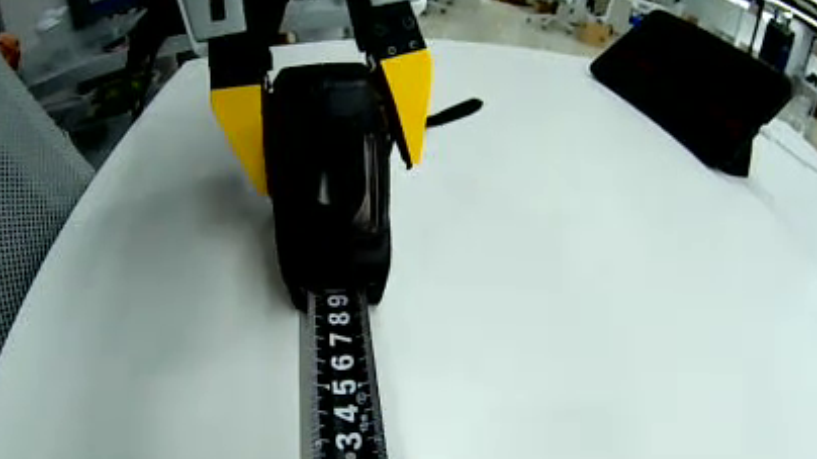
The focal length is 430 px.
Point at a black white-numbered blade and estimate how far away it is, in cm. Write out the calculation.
Position in the image: (346, 437)
Edge pixels: (311, 420), (378, 414)
Size in pixels = √((378 − 311)² + (420 − 414)²) = 67 px
Physical size ≈ 2.2 cm
Distance = focal length × physical size / size in pixels = 430 × 2.2 / 67 = 14.1 cm
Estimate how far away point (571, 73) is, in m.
0.406
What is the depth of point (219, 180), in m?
0.252
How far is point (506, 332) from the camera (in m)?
0.171
